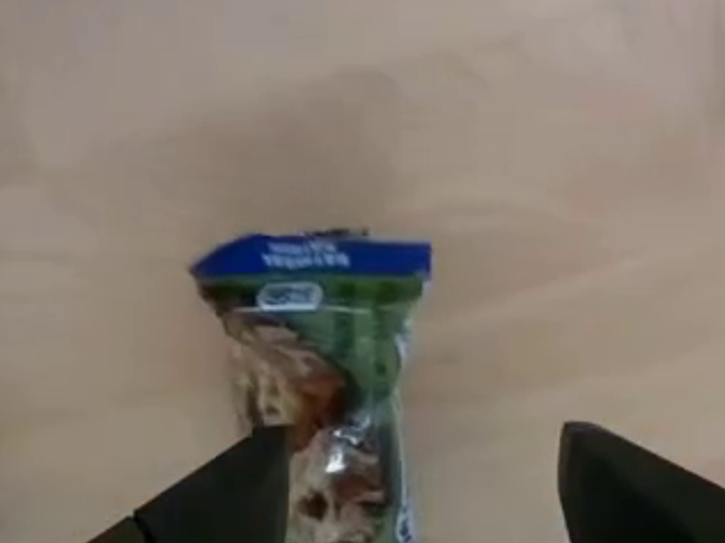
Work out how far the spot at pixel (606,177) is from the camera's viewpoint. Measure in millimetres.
Roughly 144 mm

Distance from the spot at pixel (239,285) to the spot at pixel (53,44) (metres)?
Roughly 0.056 m

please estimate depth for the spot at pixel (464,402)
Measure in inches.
Roughly 5.9 in

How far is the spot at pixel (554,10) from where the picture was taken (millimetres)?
Roughly 138 mm

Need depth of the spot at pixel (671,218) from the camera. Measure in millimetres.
Roughly 146 mm

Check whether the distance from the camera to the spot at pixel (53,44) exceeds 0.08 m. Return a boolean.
True

